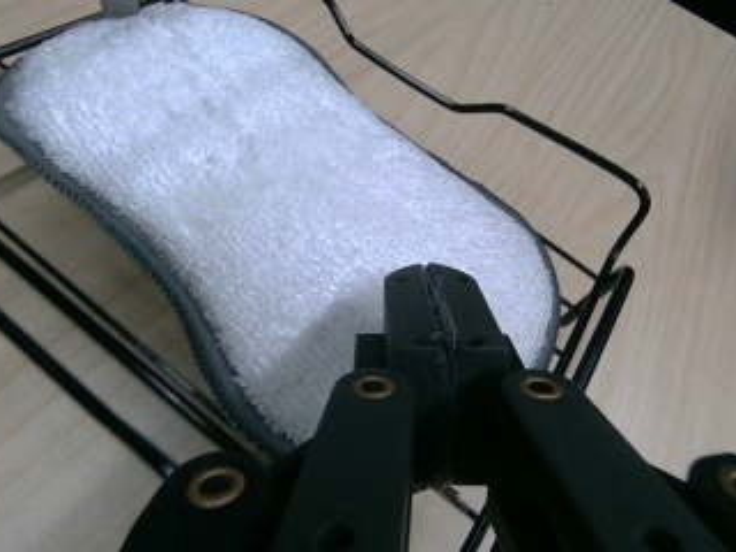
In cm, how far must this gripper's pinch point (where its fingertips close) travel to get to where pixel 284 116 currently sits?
8.6

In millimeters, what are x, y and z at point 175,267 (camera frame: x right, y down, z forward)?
(-44, -2, 116)

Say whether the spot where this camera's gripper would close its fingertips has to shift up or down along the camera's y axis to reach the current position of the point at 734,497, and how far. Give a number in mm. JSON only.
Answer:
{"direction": "down", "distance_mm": 16}

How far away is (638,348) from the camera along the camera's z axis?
0.19 meters

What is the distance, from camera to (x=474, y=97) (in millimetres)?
256

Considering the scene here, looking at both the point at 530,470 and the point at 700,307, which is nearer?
the point at 530,470

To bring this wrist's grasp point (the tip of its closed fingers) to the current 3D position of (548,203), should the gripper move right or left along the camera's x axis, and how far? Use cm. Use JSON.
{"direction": "right", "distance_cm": 6.9}

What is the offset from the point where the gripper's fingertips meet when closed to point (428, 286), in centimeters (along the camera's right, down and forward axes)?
(0.0, -0.5, -1.1)

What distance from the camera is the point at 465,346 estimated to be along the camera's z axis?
78 millimetres

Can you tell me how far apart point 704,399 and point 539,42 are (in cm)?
22.3

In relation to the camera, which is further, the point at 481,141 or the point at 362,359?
the point at 481,141

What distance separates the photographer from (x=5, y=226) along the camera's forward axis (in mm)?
164

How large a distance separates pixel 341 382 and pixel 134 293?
11.3 cm

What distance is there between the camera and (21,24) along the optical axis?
0.22m

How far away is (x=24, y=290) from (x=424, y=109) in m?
0.18

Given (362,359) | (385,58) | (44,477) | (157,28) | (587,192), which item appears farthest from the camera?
(385,58)

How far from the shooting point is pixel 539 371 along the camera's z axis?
7.4cm

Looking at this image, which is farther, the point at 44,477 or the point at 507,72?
the point at 507,72

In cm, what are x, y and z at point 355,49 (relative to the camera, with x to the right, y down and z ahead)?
(-0.6, -11.6, 25.5)

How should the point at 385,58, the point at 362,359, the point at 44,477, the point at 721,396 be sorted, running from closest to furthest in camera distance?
the point at 362,359 → the point at 44,477 → the point at 721,396 → the point at 385,58

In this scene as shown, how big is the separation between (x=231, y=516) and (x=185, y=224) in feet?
0.28

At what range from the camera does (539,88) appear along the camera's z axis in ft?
0.90

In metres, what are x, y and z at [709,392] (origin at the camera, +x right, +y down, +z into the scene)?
(0.131, 0.045, 0.187)

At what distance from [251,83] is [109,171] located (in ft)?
0.19

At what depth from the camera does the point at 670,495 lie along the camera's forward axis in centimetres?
5.0

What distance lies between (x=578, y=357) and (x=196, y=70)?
0.541 ft

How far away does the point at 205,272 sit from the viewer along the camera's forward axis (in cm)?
11.6
